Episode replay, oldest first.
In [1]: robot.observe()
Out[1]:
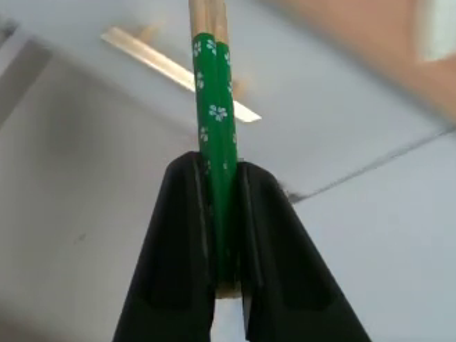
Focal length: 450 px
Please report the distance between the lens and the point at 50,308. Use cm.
48.8 centimeters.
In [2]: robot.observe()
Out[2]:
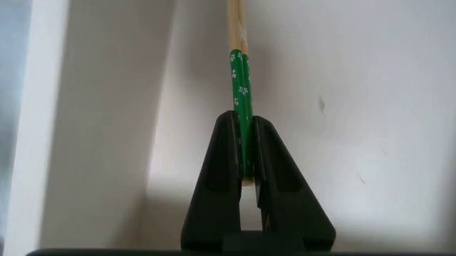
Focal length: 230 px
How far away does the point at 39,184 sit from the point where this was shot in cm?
16.3 centimeters.
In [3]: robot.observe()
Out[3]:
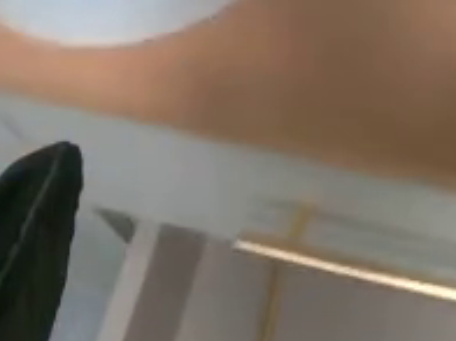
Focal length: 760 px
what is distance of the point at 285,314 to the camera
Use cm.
59.3 centimeters.
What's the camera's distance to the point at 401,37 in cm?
27.4 centimeters.
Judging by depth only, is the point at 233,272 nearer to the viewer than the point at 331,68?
No.
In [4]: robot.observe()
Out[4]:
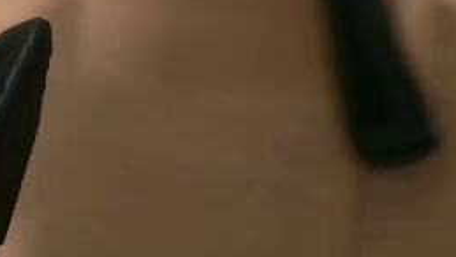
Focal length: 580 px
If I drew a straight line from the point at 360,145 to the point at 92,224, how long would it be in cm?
6.5 centimeters.
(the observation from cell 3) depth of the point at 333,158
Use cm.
25.7 centimeters.
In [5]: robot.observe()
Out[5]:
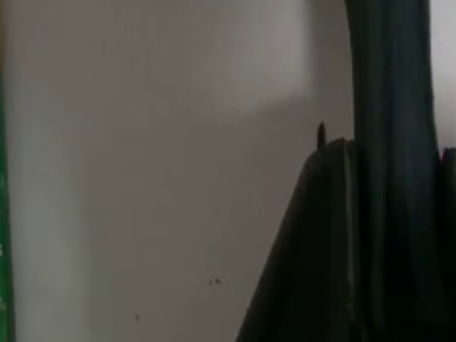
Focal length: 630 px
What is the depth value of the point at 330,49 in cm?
15.1 centimeters.
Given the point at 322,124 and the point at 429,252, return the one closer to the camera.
The point at 429,252.
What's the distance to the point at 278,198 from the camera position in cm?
15.3 centimeters.
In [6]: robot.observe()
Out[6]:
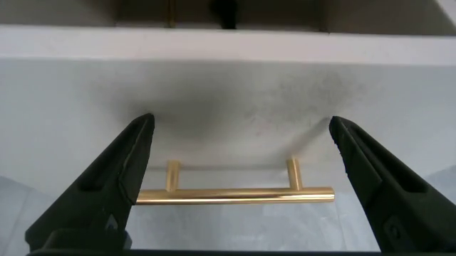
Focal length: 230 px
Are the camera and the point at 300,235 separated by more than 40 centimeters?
Yes.
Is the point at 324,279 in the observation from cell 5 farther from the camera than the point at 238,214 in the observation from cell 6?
No.
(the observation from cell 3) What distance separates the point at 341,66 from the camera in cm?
27.2 centimeters.
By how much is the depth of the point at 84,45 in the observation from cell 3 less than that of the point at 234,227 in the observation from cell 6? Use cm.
22.7 centimeters.
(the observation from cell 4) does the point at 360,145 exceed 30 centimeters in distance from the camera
No.
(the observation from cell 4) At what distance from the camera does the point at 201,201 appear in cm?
13.8 centimeters.
